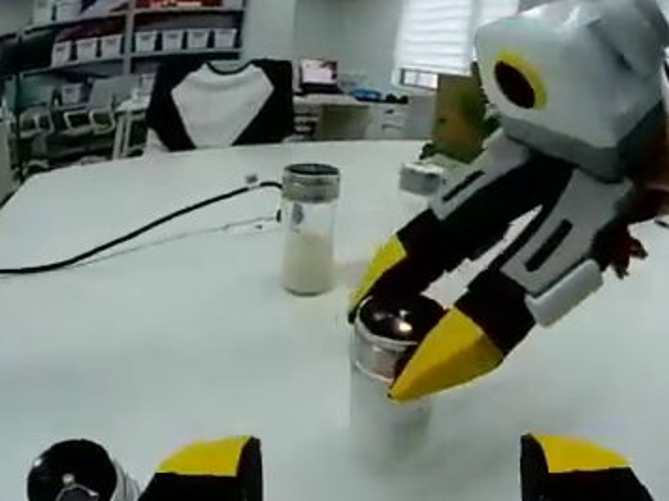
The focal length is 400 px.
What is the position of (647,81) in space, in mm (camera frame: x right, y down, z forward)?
(117, -68, 107)

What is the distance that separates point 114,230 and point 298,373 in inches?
15.46

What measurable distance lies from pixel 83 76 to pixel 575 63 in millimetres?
5242

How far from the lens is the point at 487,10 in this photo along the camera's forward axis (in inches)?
108.81

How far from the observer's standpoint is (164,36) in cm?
396.6

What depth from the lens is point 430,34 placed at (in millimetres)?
3491

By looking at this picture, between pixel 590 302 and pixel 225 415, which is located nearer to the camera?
pixel 225 415

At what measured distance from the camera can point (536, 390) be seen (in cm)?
27.5

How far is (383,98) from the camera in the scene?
3411 millimetres

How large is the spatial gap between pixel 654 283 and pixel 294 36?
5.233 m

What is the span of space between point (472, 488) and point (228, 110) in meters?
1.161

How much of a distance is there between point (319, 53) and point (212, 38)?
1.461m

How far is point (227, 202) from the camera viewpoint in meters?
0.639

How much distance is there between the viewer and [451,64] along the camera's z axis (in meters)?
3.311

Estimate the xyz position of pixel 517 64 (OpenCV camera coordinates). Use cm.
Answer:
(6.6, -7.2, 12.7)

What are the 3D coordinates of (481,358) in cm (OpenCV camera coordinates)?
(5.6, 4.2, 14.2)

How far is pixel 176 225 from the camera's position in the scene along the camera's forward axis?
1.795 ft

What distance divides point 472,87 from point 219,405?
3.373ft

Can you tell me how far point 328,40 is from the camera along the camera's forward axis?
4890mm

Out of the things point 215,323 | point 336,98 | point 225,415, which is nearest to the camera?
point 225,415

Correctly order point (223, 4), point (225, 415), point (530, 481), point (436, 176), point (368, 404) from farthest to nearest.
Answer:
point (223, 4) → point (436, 176) → point (225, 415) → point (368, 404) → point (530, 481)

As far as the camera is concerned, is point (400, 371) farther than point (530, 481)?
Yes

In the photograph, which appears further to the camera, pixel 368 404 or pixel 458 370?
pixel 368 404
